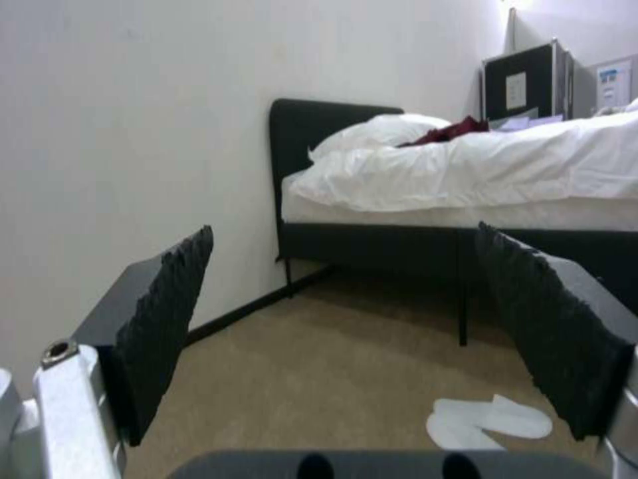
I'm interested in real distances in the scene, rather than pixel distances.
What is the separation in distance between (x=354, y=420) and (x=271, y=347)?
0.546 m

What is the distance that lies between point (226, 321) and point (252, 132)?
0.733m

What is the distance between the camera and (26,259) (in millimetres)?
1070

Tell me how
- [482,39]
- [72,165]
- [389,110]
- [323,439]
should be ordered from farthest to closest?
[482,39], [389,110], [72,165], [323,439]

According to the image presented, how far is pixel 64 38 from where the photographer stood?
3.678 feet

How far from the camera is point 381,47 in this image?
2.503m

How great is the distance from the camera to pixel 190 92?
4.762 ft

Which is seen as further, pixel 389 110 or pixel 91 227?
pixel 389 110

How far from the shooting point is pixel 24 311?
107.1cm

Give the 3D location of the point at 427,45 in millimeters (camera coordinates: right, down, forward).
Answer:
(1010, -1370, 3050)

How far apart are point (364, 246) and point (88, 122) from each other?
1.123 metres

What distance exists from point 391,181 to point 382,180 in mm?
44

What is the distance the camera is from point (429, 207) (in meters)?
1.167

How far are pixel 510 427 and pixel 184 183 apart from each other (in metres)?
1.360

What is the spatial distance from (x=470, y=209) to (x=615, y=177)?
1.188ft

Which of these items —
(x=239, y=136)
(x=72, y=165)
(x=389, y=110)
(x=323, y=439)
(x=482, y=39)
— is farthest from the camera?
(x=482, y=39)

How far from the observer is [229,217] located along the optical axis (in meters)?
1.613

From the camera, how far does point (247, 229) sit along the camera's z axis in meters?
1.692

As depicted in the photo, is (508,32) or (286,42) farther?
(508,32)

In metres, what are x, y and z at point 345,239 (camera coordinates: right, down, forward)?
(0.117, -0.004, 1.508)

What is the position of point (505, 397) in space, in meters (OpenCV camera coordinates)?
(0.523, 0.332, 0.915)

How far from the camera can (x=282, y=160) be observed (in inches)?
70.34

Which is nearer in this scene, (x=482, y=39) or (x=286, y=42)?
(x=286, y=42)
